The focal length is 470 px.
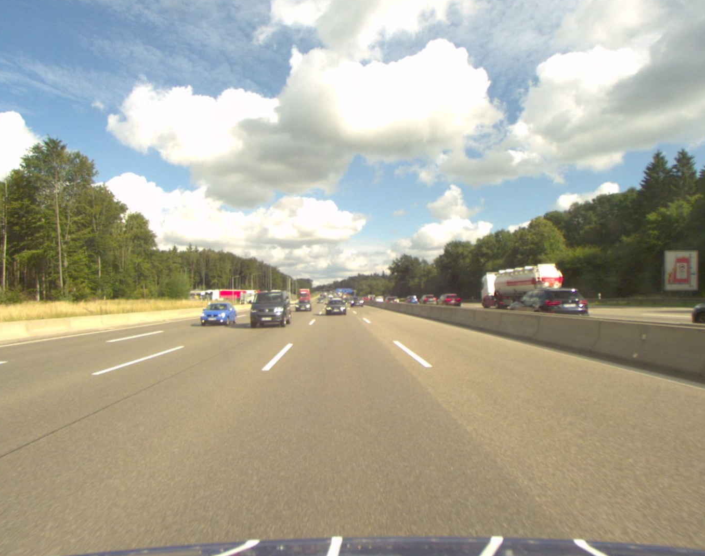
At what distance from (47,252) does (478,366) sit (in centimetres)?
8247

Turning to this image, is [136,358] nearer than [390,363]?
No

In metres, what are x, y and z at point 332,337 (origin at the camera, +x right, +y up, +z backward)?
(-0.83, -2.43, -18.90)

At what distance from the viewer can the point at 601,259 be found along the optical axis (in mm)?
67916

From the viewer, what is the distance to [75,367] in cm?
1218

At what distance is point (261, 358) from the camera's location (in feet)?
42.6

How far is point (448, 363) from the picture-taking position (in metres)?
11.2

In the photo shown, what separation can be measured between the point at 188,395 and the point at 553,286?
35.9m

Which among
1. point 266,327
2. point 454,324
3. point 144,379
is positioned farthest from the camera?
point 266,327

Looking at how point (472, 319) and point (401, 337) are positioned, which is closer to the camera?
point (401, 337)

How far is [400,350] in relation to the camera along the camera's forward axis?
13774 millimetres

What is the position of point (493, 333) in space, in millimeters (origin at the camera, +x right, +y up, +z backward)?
(5436, -2208, -18434)

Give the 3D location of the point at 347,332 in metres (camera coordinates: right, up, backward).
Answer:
(-0.28, -2.47, -20.91)

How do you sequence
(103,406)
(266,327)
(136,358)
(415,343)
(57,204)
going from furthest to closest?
(57,204) > (266,327) > (415,343) > (136,358) > (103,406)

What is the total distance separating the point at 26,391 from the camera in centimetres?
896

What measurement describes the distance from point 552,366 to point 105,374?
10198mm

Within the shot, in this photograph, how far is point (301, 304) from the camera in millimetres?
55767

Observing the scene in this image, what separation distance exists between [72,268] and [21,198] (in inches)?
530

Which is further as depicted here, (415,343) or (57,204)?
(57,204)

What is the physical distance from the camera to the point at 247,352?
14579 mm

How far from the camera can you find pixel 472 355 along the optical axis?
12.3 m

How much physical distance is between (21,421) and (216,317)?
2203 cm

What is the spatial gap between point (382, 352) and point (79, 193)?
81.1 meters
